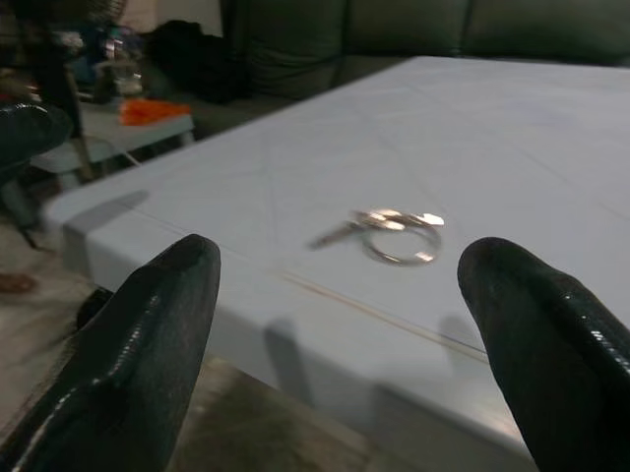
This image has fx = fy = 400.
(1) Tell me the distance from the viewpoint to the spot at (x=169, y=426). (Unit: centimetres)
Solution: Approx. 7.1 centimetres
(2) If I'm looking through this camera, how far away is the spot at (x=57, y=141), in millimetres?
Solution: Approx. 173 millimetres
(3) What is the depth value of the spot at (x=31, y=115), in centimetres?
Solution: Approx. 16.0 centimetres
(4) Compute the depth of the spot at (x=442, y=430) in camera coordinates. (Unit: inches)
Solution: Approx. 5.2 inches
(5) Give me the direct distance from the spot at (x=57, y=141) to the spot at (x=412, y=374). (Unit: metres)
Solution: Approx. 0.177 metres
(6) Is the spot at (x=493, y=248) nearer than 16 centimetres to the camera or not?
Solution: Yes
